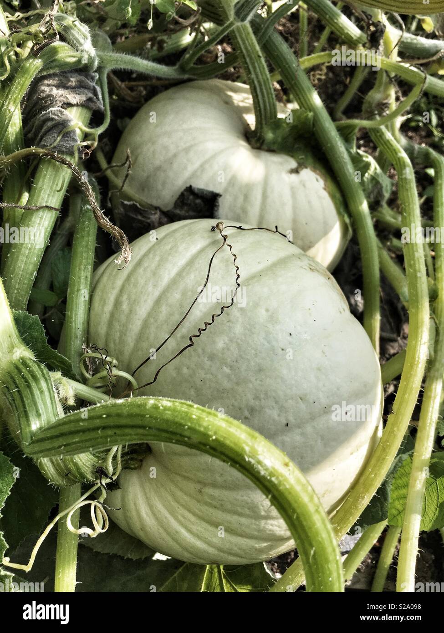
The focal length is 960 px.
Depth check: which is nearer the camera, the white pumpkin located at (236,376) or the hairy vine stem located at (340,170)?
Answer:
white pumpkin
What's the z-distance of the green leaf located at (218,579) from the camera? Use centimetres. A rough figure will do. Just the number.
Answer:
89
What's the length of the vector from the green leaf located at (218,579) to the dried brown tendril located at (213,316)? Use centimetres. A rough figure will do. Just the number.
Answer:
27
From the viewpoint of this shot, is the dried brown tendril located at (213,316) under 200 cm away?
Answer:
yes
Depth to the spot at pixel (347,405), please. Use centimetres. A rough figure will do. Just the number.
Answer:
78
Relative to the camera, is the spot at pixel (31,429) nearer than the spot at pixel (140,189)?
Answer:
yes
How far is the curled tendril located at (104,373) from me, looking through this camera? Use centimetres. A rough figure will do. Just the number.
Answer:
80
